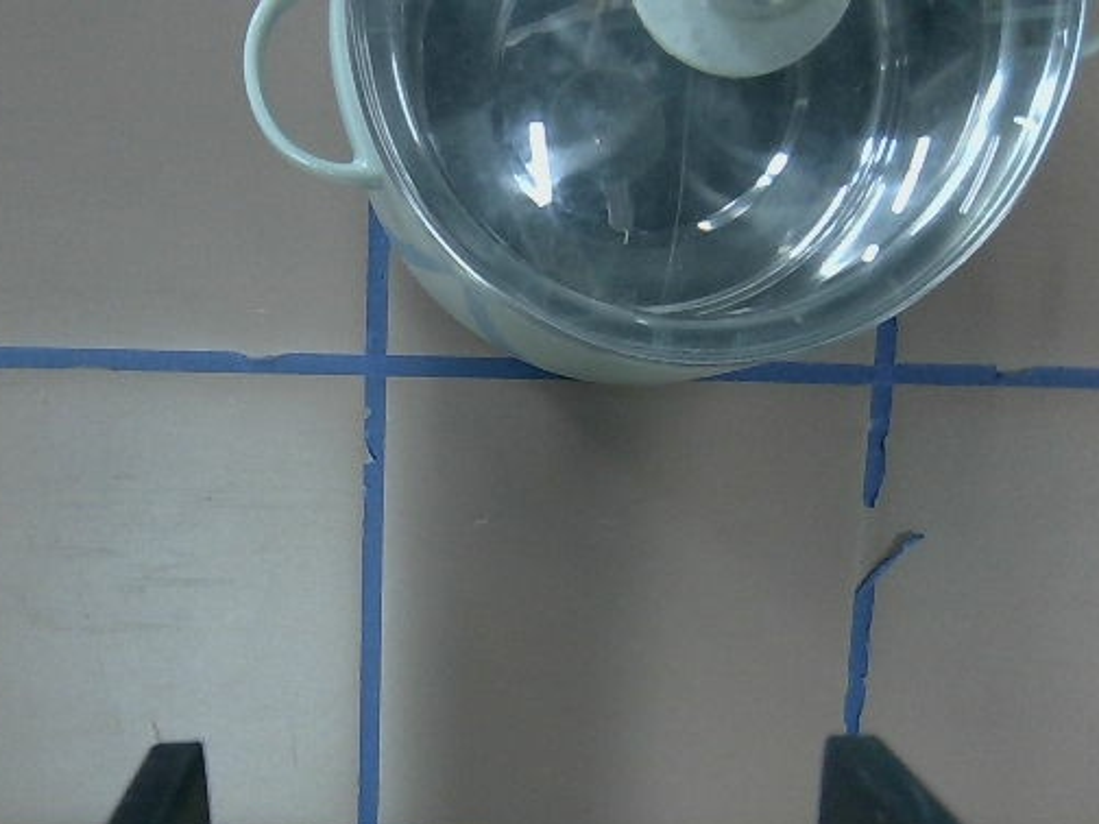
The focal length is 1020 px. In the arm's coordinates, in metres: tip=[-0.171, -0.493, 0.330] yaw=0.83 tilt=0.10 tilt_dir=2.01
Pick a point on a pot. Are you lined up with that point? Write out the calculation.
Pot: at (552, 328)
Going straight down, the gripper lands at: (453, 521)
Offset right in the image ≈ 0.031 m
Offset up in the image ≈ 0.081 m
Image right, in the arm's axes = (cos(yaw), sin(yaw)) = (cos(0.83), sin(0.83)) = (0.675, 0.738)
Image up, in the arm's axes = (-sin(yaw), cos(yaw)) = (-0.738, 0.675)
Move = offset right × image right + offset up × image up = 0.031 × (0.675, 0.738) + 0.081 × (-0.738, 0.675) = (-0.039, 0.078) m
Target = tip + move = (-0.171, -0.493) + (-0.039, 0.078) = (-0.210, -0.415) m
Distance to move = √((-0.039)² + 0.078²) = 0.087 m
Lined up (within 0.02 m)? 0.087 ≥ 0.02, so no
